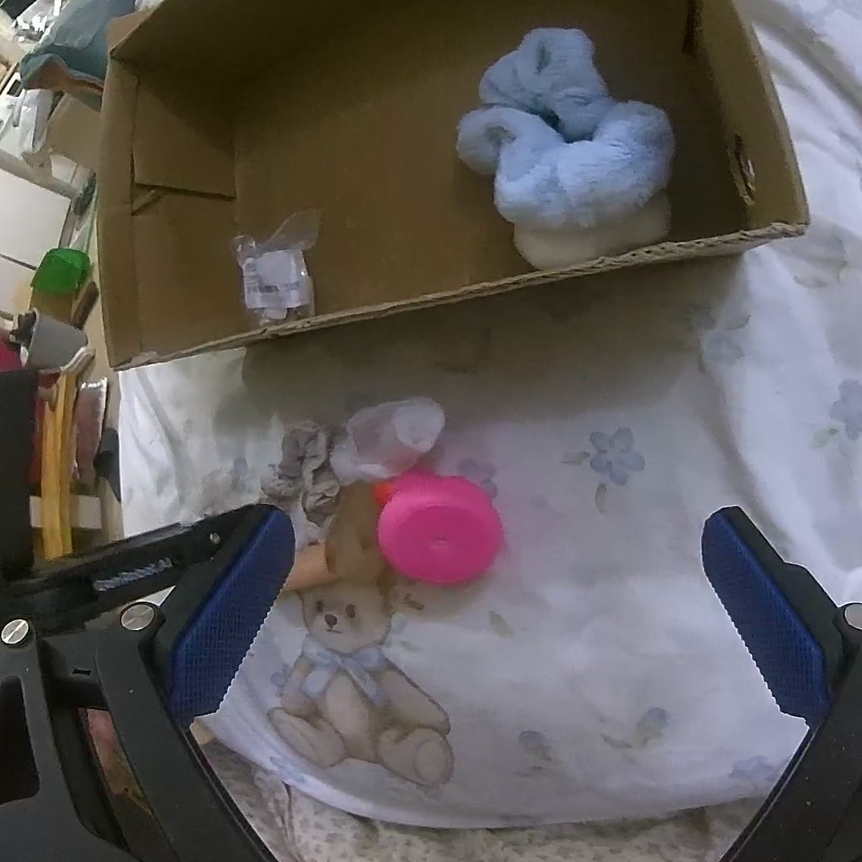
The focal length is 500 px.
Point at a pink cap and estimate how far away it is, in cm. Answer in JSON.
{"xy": [438, 527], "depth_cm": 17.5}
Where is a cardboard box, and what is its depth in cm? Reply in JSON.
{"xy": [316, 68], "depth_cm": 24.7}
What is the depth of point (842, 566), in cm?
14.2
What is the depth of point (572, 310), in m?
0.211
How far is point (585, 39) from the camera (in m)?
0.163
